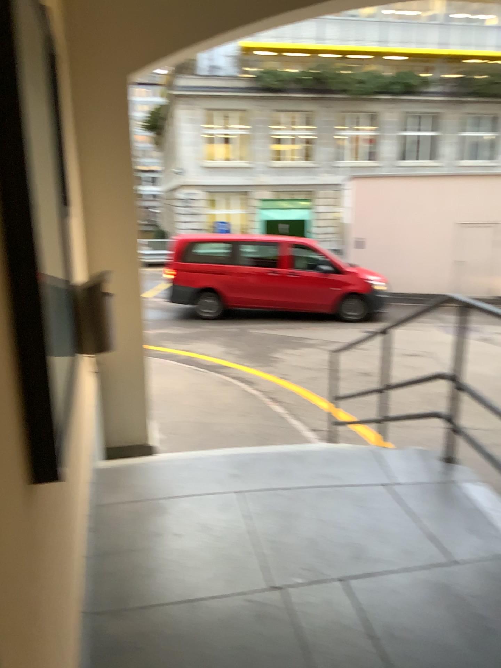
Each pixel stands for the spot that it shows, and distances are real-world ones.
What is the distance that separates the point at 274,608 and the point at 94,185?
352 cm

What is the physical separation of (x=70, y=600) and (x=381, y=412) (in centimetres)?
300

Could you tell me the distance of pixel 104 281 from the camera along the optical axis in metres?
4.64

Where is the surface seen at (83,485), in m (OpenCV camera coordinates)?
(-0.58, 0.55, 1.92)

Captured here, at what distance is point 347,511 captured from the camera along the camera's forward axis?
2.60 m

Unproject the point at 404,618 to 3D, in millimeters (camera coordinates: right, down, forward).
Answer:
(543, 1022, 1937)

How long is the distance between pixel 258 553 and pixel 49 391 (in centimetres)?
151

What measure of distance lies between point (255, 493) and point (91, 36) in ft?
11.8

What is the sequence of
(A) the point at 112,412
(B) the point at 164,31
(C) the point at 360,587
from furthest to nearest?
1. (A) the point at 112,412
2. (B) the point at 164,31
3. (C) the point at 360,587

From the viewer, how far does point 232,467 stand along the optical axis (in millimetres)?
3070

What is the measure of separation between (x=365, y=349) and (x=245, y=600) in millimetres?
2821

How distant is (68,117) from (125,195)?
1141 mm

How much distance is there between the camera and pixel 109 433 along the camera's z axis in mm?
4922

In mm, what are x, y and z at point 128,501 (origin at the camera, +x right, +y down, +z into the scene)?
(-599, 859, 2723)

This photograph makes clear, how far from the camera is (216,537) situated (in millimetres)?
2416

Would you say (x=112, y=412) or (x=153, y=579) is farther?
(x=112, y=412)

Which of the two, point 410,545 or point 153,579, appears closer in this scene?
point 153,579

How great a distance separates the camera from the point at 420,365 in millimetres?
3639

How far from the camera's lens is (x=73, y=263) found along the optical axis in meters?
3.04

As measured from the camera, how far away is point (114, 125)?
4.39 m

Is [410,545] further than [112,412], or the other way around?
[112,412]

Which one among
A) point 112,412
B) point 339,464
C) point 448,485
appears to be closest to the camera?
point 448,485

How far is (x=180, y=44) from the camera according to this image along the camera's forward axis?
14.1 ft
